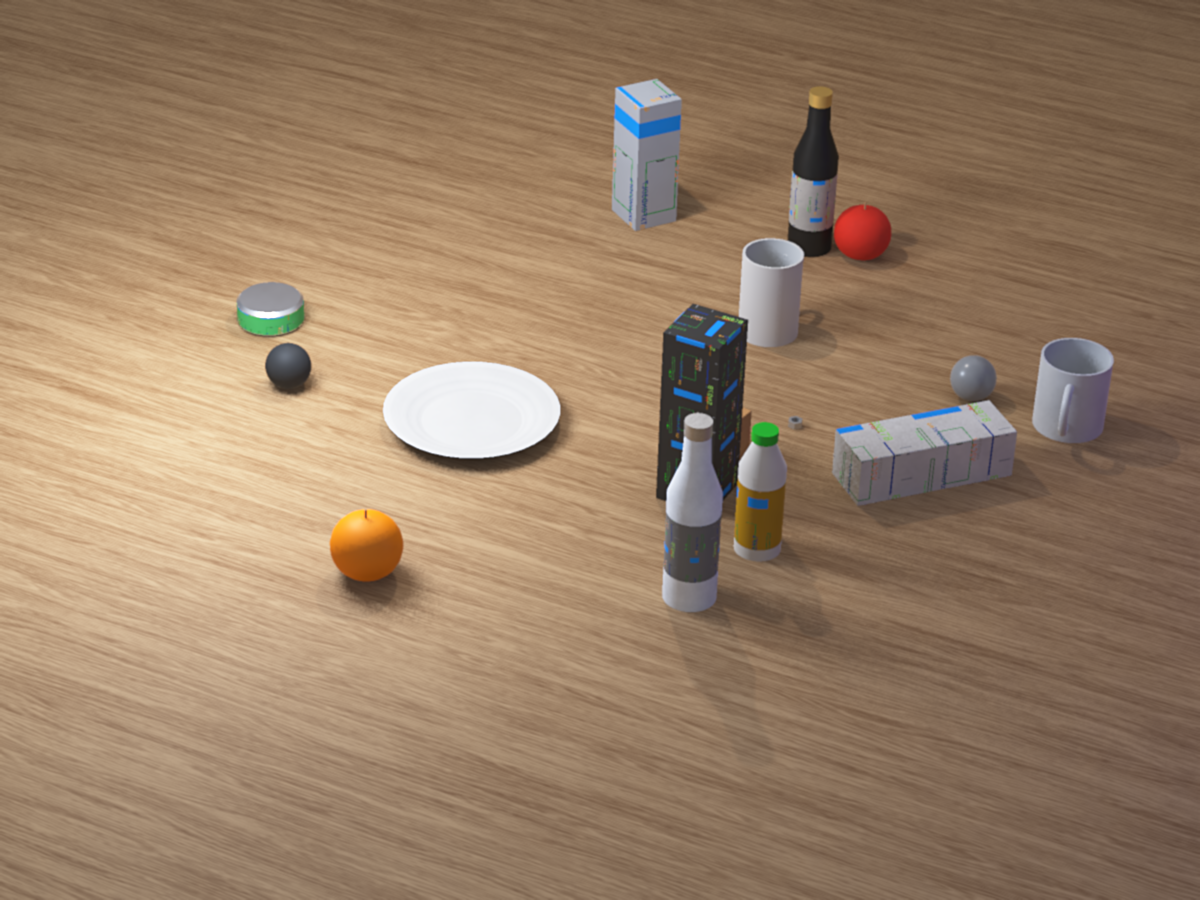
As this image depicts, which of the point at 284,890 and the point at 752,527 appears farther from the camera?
the point at 752,527

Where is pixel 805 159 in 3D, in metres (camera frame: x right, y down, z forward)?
(0.270, -0.382, 3.567)

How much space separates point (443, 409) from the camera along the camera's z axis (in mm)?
3299

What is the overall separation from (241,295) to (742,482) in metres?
0.788

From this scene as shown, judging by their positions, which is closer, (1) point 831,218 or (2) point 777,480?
(2) point 777,480

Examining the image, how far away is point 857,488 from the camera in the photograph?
3.147 m

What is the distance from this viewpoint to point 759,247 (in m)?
3.446

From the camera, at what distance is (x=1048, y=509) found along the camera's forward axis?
3161mm

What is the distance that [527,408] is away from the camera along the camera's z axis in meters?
3.299

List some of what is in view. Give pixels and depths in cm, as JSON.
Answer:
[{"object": "plate", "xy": [471, 409], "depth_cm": 330.1}, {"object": "box", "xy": [704, 388], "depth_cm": 304.5}]

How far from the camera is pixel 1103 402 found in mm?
3266

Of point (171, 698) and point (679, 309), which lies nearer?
point (171, 698)

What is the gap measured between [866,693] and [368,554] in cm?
56.1

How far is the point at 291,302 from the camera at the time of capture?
11.287 feet

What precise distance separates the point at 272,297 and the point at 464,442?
0.378 meters

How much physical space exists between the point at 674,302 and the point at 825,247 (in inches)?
9.65

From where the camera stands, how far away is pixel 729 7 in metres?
4.300

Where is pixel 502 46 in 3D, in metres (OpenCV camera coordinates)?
(-0.149, -0.618, 4.160)
